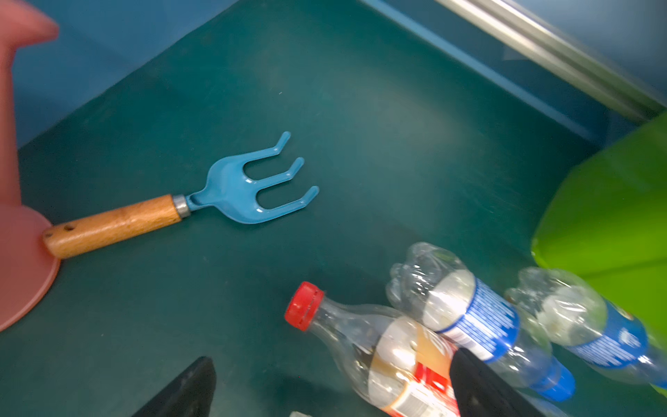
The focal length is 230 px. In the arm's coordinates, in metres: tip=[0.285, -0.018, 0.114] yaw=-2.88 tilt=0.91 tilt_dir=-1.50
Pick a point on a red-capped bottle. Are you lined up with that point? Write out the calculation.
Red-capped bottle: pixel (379, 346)
Spot straight below the gripper: (295, 351)
Offset right in the picture: about 0.047 m
Offset up in the picture: about 0.004 m
Picture right, in the arm's axes = (cos(yaw), sin(yaw)) = (cos(-2.88), sin(-2.88)) = (-0.966, -0.259)
Picture up, in the arm's axes = (-sin(yaw), cos(yaw)) = (0.259, -0.966)
Move = offset right * picture right + offset up * picture up = 0.047 * (-0.966, -0.259) + 0.004 * (0.259, -0.966) = (-0.044, -0.016) m
Target = tip + move = (0.285, -0.018) + (-0.044, -0.016) = (0.241, -0.034) m
Distance to move = sqrt((-0.044)^2 + (-0.016)^2) = 0.047 m
Lined up (within 0.02 m)? 0.047 >= 0.02, so no
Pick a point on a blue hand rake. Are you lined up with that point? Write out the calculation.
Blue hand rake: pixel (248, 188)
Spot straight below the gripper: (295, 351)
Offset right in the picture: about -0.051 m
Offset up in the picture: about 0.127 m
Picture right, in the arm's axes = (cos(yaw), sin(yaw)) = (cos(-2.88), sin(-2.88)) = (-0.966, -0.259)
Picture up, in the arm's axes = (-sin(yaw), cos(yaw)) = (0.259, -0.966)
Move = offset right * picture right + offset up * picture up = -0.051 * (-0.966, -0.259) + 0.127 * (0.259, -0.966) = (0.082, -0.109) m
Target = tip + move = (0.285, -0.018) + (0.082, -0.109) = (0.367, -0.127) m
Distance to move = sqrt(0.082^2 + (-0.109)^2) = 0.136 m
Lined up (within 0.02 m)? 0.136 >= 0.02, so no
